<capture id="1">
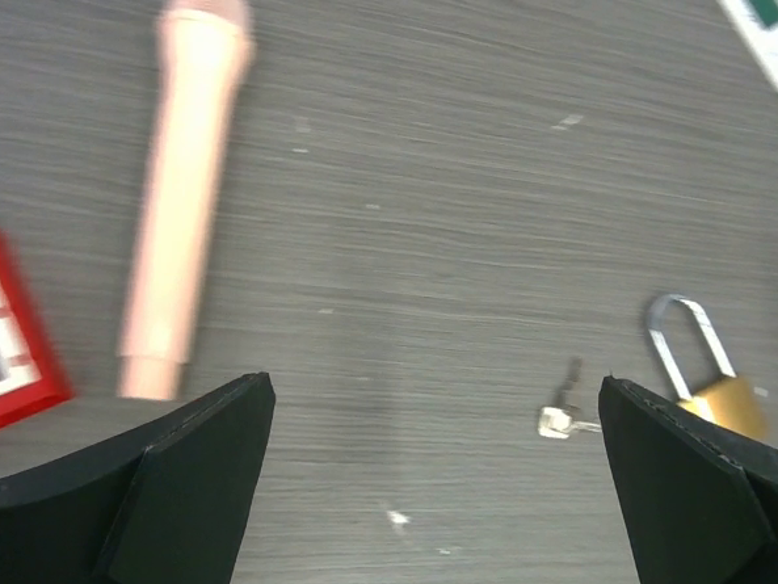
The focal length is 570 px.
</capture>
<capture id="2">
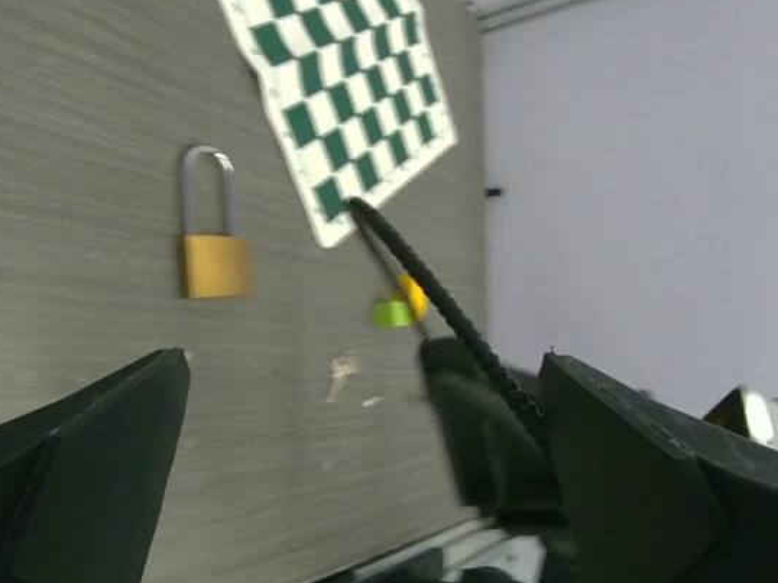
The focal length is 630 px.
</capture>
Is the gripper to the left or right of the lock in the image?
right

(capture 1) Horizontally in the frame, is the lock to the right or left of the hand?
right

